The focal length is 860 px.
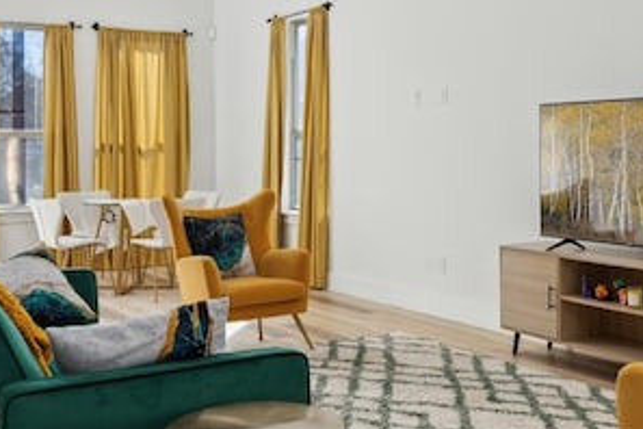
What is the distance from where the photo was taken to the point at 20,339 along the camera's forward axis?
2076 millimetres

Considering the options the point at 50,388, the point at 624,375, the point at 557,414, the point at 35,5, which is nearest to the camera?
the point at 50,388

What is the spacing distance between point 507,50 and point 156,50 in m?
4.53

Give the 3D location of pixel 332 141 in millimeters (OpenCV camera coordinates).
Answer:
(95, -626, 7315)

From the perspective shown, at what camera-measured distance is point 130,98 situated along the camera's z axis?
8721mm

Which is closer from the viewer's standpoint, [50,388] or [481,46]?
[50,388]

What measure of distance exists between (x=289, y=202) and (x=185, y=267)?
128 inches

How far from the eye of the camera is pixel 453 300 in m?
6.06

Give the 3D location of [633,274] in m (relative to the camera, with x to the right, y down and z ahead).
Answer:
(1.72, 0.33, 4.70)

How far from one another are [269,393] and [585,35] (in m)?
3.52

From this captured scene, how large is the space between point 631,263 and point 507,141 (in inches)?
58.8

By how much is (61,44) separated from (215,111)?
173 cm

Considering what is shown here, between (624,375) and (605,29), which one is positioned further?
(605,29)

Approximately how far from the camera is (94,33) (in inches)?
339

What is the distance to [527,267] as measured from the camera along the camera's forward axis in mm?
4902

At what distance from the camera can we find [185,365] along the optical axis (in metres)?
2.19

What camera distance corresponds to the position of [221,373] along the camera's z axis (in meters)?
2.24

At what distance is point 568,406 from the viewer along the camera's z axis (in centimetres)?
399

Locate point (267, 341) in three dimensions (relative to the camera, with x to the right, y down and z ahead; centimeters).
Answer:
(-34, 79, 551)

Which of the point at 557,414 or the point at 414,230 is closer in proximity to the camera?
the point at 557,414

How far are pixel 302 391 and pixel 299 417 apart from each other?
169 mm

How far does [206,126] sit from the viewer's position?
9.26m

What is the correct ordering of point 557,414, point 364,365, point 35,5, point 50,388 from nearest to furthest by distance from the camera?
point 50,388
point 557,414
point 364,365
point 35,5
